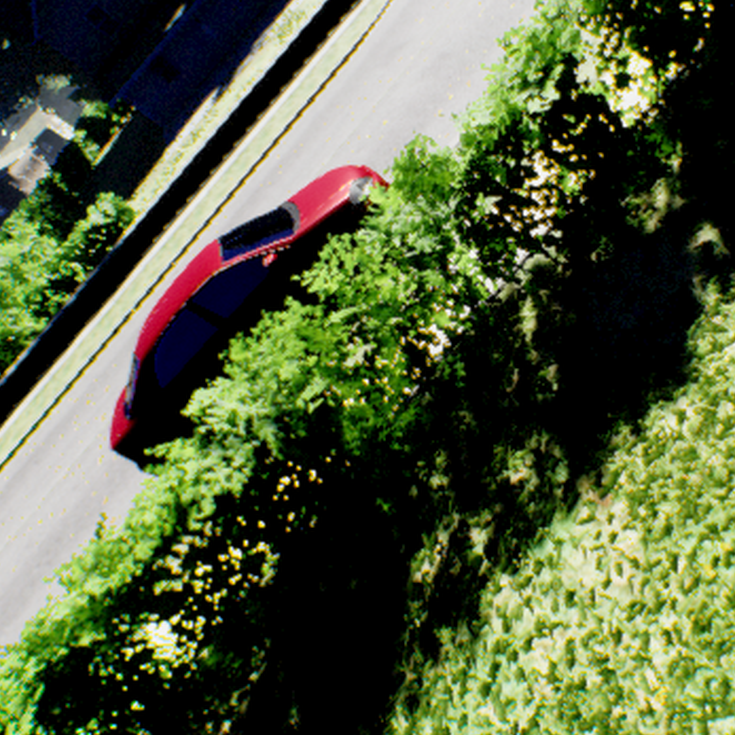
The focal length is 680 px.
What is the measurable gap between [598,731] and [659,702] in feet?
1.34

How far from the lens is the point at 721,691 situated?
355 cm

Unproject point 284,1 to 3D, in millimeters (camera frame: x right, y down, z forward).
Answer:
(-3936, -17785, 31404)

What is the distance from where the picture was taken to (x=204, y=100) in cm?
3169

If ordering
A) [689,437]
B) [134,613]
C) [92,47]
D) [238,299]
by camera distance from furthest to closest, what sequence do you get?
1. [92,47]
2. [238,299]
3. [134,613]
4. [689,437]

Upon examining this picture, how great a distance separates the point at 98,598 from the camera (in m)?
6.26

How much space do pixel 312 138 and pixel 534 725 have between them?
13.0m

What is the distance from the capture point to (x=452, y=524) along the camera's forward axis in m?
5.76

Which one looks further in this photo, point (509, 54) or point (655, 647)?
point (509, 54)

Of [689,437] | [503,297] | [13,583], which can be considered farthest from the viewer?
[13,583]

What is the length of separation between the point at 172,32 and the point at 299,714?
32.3 meters

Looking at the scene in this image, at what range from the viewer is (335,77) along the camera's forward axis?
16.4 meters

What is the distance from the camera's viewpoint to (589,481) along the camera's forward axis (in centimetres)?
486

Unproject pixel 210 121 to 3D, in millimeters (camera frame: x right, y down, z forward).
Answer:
(-5963, -9729, 26563)

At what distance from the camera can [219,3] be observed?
116 feet

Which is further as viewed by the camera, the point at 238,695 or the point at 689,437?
the point at 238,695

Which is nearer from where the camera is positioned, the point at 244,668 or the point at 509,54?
the point at 509,54

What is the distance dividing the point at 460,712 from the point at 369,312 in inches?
110

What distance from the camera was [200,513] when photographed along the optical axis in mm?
5838

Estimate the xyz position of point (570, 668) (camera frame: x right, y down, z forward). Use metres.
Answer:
(1.29, 1.81, 4.37)

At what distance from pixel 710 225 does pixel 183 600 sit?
5195 mm

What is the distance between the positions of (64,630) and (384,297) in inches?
142

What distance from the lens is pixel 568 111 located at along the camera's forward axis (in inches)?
197
